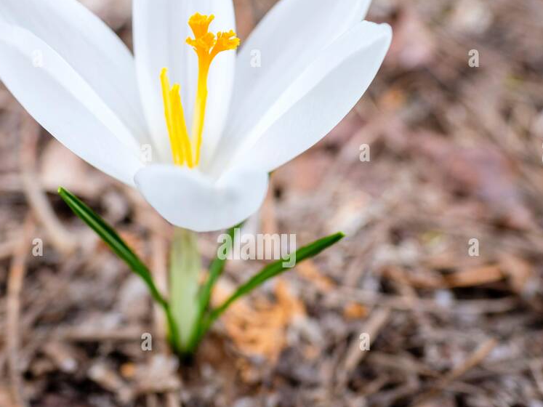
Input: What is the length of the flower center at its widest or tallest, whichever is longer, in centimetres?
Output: 2.2
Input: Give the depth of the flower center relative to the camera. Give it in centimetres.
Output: 13.4
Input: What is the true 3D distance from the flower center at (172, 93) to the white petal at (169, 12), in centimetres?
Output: 1.8
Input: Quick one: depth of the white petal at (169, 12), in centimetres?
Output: 14.3
